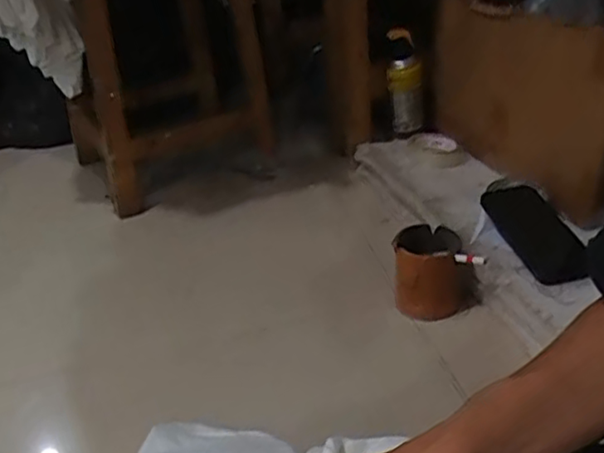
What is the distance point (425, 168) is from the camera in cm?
103.0

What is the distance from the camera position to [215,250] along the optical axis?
3.283 ft

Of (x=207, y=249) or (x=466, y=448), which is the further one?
(x=207, y=249)

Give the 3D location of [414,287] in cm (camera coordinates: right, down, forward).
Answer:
(13.9, 7.5, 77.4)

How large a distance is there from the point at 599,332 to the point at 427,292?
0.383m

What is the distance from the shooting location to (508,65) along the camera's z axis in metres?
1.027

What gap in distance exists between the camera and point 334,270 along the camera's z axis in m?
0.940

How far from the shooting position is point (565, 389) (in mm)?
372

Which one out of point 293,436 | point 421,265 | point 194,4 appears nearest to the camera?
point 293,436

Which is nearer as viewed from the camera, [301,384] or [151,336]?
[301,384]

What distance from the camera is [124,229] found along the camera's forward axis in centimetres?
106.9

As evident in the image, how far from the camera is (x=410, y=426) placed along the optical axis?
0.691m

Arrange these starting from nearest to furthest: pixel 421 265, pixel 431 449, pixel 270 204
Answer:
pixel 431 449
pixel 421 265
pixel 270 204

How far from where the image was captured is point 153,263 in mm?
980

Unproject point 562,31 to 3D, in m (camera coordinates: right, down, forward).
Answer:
(0.346, -0.258, 0.834)

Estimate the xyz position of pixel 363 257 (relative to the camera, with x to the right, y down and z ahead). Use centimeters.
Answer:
(9.5, 4.8, 96.2)

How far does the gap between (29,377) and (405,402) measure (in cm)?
43.5

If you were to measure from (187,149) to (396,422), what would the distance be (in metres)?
0.662

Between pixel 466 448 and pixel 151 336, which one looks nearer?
pixel 466 448

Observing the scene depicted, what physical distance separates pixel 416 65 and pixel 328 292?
47.9 centimetres

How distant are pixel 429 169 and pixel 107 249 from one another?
0.544m

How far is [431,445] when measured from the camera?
34.5 centimetres

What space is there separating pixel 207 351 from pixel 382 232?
361mm
